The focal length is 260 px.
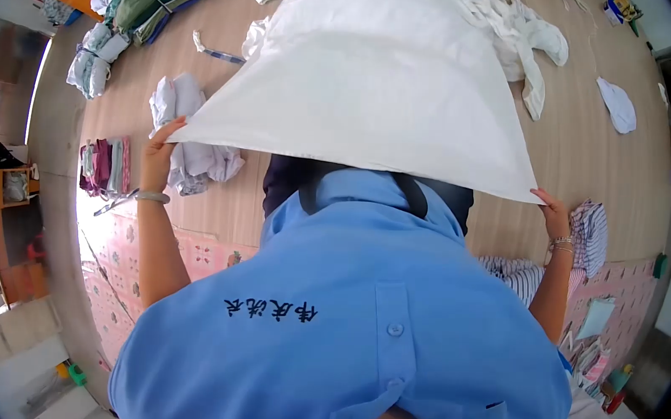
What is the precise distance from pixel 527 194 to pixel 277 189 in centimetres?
52.0

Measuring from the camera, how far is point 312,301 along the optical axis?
185 millimetres

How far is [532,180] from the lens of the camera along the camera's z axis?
17.87 inches

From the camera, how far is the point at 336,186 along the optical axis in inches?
13.91

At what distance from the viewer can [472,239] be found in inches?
33.35

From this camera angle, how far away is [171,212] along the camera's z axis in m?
0.882

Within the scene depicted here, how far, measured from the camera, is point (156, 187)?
1.154ft

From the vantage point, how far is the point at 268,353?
148 millimetres

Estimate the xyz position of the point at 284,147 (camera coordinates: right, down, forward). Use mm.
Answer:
(-76, -94, 377)

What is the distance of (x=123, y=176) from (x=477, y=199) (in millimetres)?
1431

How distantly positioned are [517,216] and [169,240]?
3.520ft

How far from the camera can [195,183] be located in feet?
2.467

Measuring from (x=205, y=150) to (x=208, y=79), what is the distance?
0.292 meters

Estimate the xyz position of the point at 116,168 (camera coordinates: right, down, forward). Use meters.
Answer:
(-0.950, -0.161, 0.811)

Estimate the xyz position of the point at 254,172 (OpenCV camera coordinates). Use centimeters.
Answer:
(-27.6, -12.4, 84.8)

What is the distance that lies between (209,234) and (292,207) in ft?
2.193

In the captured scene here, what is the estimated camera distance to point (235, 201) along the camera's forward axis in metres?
0.870

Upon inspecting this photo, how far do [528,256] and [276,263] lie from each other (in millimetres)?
1076
